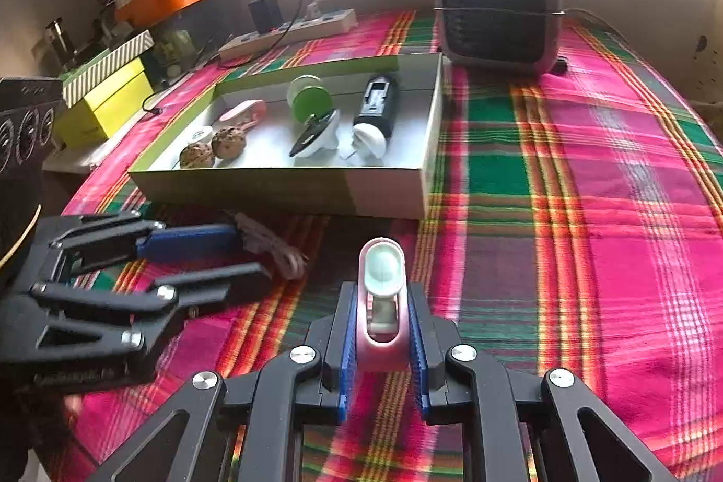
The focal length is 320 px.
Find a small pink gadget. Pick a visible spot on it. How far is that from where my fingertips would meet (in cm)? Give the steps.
Where the fingertips would meet: pixel (380, 300), depth ≈ 12.9 cm
Small pink gadget: pixel (381, 270), depth ≈ 11.5 cm
Forward = object depth - fingertip depth = 11.5 - 12.9 = -1.4 cm
Right of the fingertips ≈ 0.0 cm
Down from the fingertips ≈ -1.5 cm
Total distance = √(forward² + right² + down²) = √((-1.4)² + 0.0² + (-1.5)²) = 2.1 cm
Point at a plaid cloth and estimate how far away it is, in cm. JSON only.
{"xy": [590, 234], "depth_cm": 14.2}
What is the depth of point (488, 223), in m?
0.160
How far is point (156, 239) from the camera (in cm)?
13.5
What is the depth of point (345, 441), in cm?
10.1
